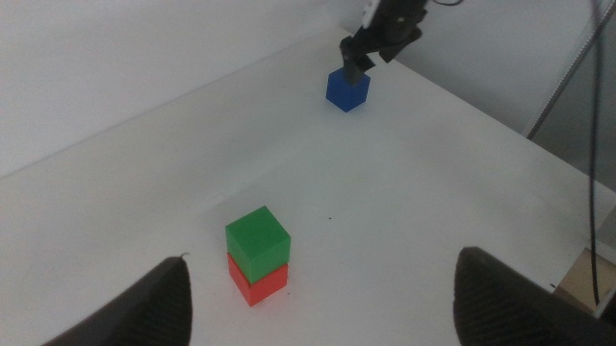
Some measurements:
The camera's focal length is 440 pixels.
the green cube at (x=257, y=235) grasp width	6.3 cm
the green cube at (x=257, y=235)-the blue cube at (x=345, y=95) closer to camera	the green cube
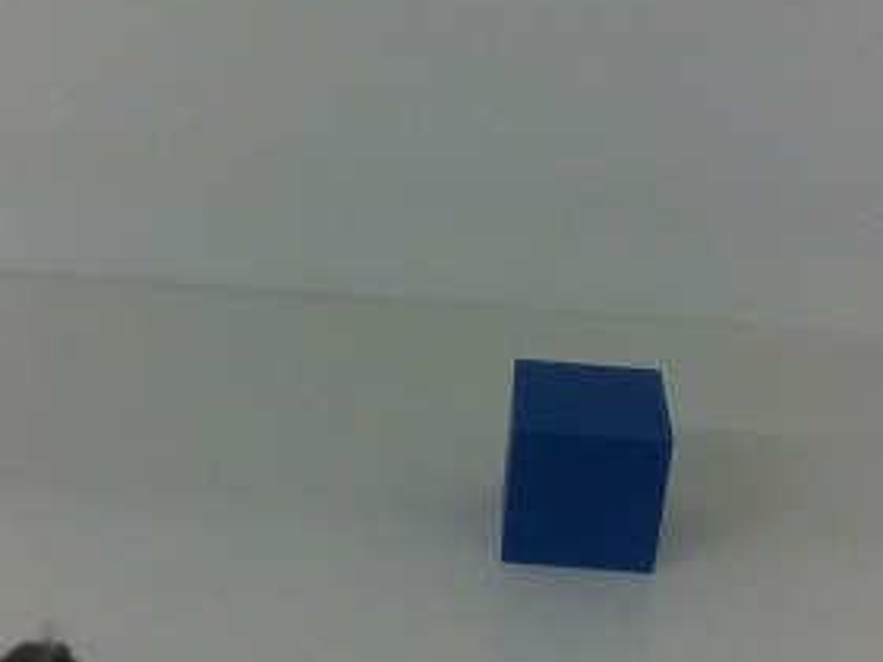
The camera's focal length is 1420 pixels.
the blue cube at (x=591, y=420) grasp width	4.9 cm
